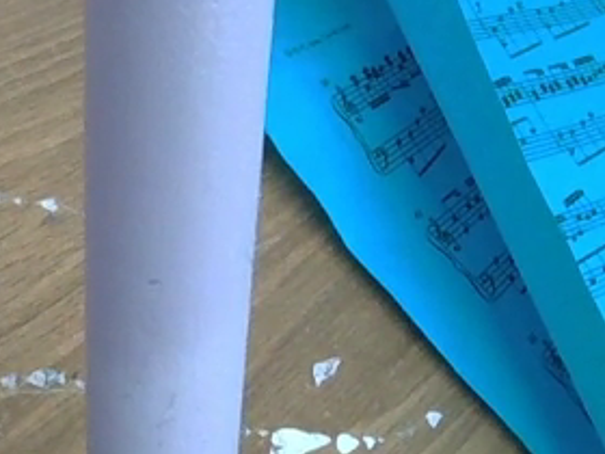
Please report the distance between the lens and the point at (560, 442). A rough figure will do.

approx. 0.20 m

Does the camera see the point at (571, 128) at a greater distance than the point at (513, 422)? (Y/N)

Y

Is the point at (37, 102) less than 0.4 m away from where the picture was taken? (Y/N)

Y

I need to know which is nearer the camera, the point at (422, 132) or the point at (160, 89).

the point at (160, 89)

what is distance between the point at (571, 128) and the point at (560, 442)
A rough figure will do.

approx. 0.10 m

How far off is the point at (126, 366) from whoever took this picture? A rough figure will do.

approx. 0.07 m

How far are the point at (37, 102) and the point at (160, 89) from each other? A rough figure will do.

approx. 0.13 m

